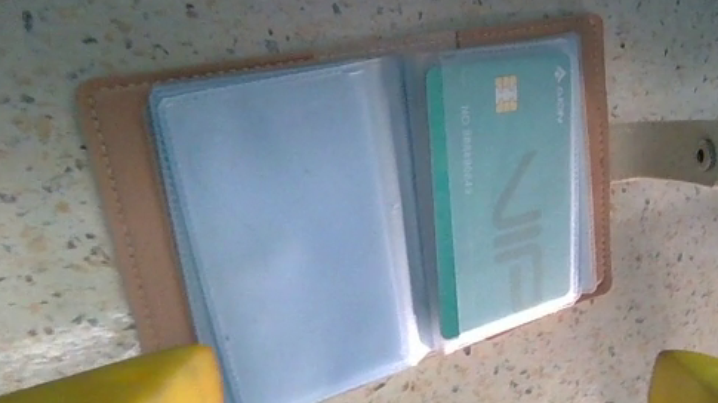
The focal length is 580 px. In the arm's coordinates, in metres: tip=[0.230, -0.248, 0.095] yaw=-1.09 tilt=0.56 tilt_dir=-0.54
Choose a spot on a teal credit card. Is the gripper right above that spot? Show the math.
Teal credit card: at (514, 184)
Where the gripper would land: (305, 246)
Gap right in the image ≈ 0.068 m
Gap up in the image ≈ 0.011 m
Image right, in the arm's axes = (cos(yaw), sin(yaw)) = (cos(-1.09), sin(-1.09)) = (0.462, -0.887)
Image up, in the arm's axes = (-sin(yaw), cos(yaw)) = (0.887, 0.462)
Move = gap right · image right + gap up · image up = 0.068 · (0.462, -0.887) + 0.011 · (0.887, 0.462) = (0.041, -0.055) m
Goal = tip + move = (0.230, -0.248) + (0.041, -0.055) = (0.271, -0.303) m
Length of the move = √(0.041² + (-0.055)²) = 0.069 m
Lined up (within 0.02 m)? 0.069 ≥ 0.02, so no
